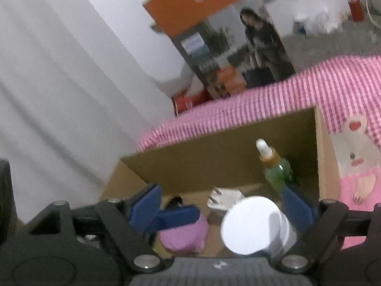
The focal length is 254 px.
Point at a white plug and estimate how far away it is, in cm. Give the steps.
Position in the image: (224, 198)
Endpoints: (210, 209), (233, 189)
Apparent span = sqrt((233 - 210)**2 + (209 - 189)**2) = 30 px
Actual span ~ 3.7 cm
Depth = focal length * actual span / apparent span = 254 * 3.7 / 30 = 31.3 cm
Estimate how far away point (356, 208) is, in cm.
24.6
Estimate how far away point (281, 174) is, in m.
0.28
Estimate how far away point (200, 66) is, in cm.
117.3
